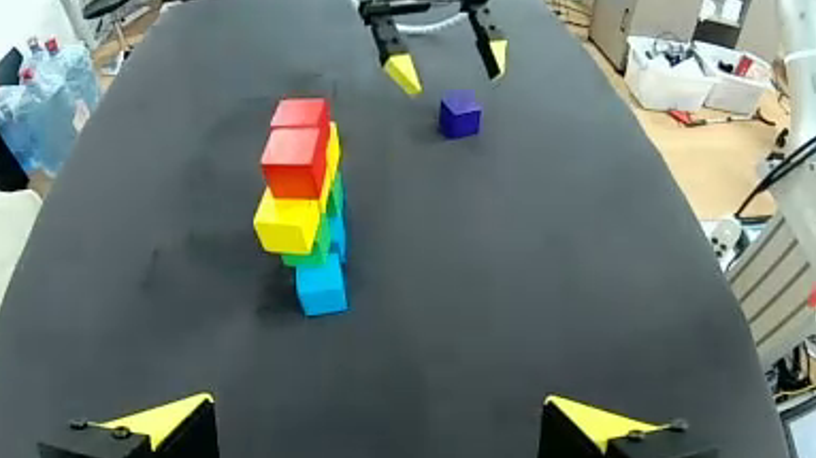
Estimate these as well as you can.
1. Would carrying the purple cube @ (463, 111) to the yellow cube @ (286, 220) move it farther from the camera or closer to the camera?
closer
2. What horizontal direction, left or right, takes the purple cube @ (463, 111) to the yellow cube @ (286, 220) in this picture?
left
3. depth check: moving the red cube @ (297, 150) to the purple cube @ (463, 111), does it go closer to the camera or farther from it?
farther
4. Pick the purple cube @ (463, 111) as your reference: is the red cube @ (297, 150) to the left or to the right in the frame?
left
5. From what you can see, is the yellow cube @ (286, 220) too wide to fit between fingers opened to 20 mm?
yep
